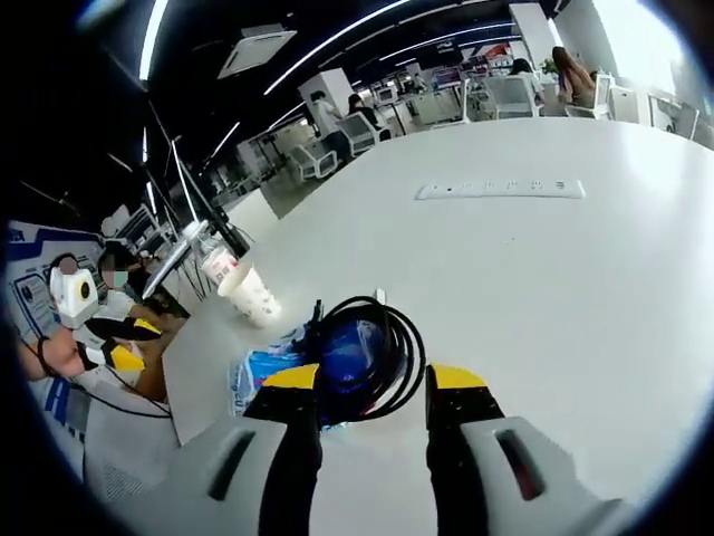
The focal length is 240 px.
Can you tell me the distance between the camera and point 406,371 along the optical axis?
0.508 ft

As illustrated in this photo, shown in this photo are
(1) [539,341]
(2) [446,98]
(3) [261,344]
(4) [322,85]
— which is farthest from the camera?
(4) [322,85]

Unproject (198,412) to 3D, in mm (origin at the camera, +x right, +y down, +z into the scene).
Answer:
(-242, 216, 218)

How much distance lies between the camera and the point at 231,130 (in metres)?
3.976

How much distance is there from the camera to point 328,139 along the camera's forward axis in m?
2.979

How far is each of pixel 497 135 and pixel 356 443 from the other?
2.365ft

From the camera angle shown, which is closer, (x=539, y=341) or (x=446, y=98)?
(x=539, y=341)

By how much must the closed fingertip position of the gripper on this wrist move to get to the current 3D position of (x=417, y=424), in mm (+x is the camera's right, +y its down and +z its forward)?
(25, 65, 12)

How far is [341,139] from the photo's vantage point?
284.2 centimetres

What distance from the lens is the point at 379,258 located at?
0.317 m

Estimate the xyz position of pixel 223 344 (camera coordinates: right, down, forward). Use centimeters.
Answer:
(-23.7, 13.7, 31.9)

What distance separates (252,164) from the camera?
451.7 cm

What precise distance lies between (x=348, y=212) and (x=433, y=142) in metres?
0.410

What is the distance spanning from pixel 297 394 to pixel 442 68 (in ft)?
11.390

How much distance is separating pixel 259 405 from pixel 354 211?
445 millimetres

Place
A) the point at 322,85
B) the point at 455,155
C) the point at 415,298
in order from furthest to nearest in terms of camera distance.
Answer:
the point at 322,85 → the point at 455,155 → the point at 415,298

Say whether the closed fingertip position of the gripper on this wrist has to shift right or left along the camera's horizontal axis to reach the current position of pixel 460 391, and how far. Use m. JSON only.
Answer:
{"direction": "right", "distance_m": 0.024}

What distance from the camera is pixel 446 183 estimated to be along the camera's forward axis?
0.404m

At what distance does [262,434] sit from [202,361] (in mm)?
384

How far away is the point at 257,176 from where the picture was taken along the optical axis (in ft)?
15.137

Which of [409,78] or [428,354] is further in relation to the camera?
[409,78]

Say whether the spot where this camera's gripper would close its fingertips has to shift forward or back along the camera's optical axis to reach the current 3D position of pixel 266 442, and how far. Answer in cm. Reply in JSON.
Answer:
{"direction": "back", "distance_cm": 8.3}

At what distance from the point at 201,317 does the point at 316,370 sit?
499mm

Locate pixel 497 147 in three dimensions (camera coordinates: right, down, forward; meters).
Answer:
(0.306, -0.268, 0.452)

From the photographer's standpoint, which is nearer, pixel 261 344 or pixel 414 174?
pixel 261 344

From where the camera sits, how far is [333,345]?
19.5cm

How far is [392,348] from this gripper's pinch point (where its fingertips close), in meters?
0.027
